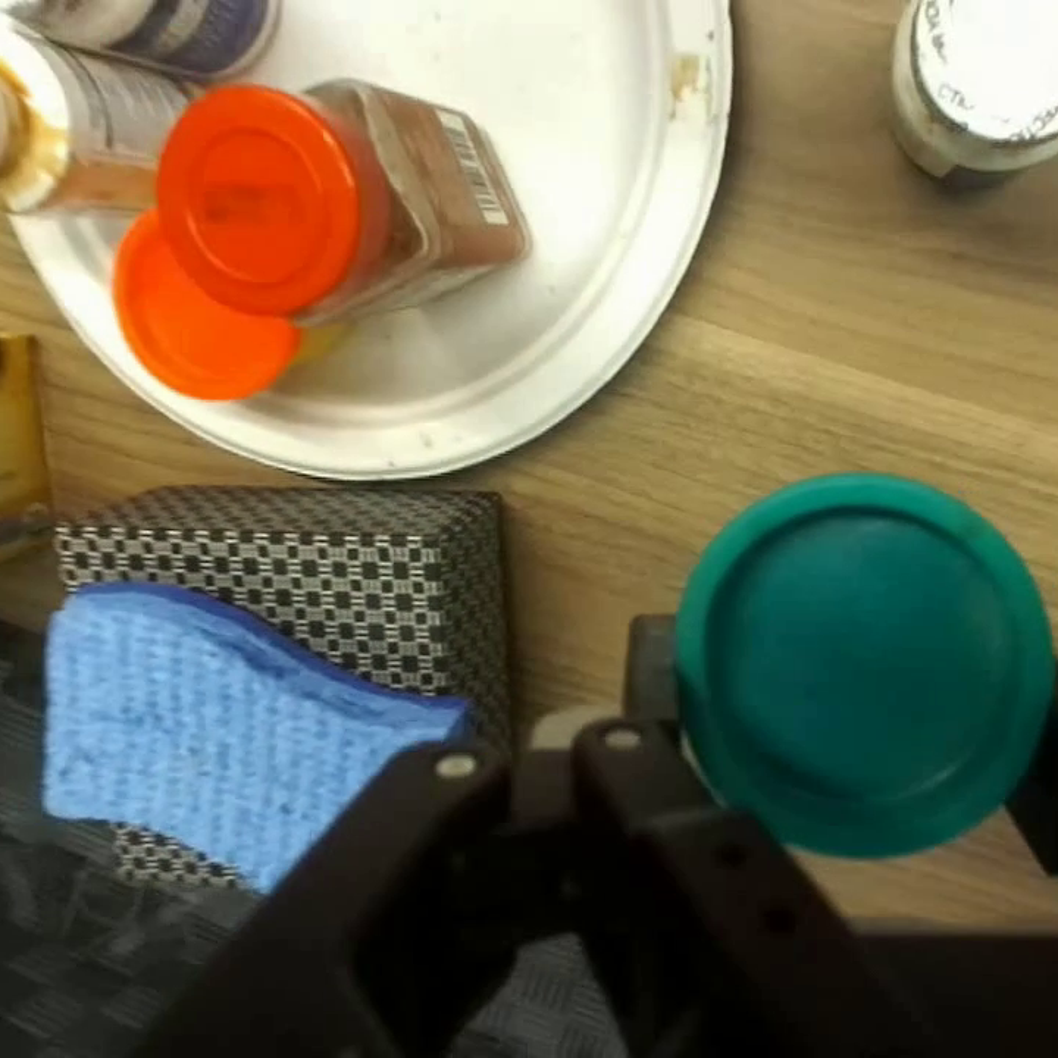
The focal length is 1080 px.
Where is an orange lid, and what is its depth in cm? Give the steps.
Location: (213, 350)
Edge pixels: (114, 263), (268, 386)
Apparent span = sqrt((268 - 114)^2 + (386 - 263)^2) = 197 px
Real span: about 4.9 cm
Depth = focal length * real span / apparent span = 1080 * 4.9 / 197 = 26.9 cm
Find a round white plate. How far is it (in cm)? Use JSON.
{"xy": [592, 78], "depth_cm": 29.3}
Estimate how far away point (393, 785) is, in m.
0.11
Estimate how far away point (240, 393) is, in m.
0.28
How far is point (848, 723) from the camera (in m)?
0.15
